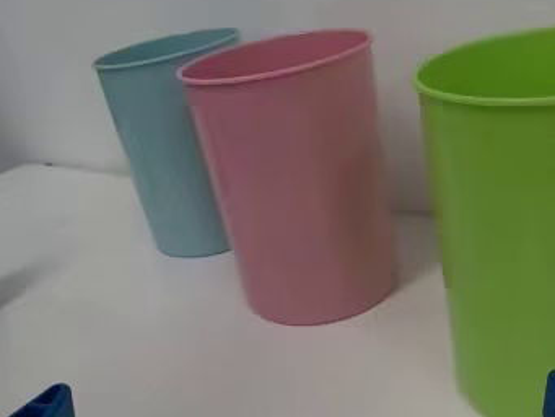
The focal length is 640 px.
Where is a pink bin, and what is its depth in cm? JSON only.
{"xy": [295, 157], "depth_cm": 46.0}
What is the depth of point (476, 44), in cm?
40.4
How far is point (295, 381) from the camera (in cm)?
48.1
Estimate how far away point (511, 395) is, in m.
0.378
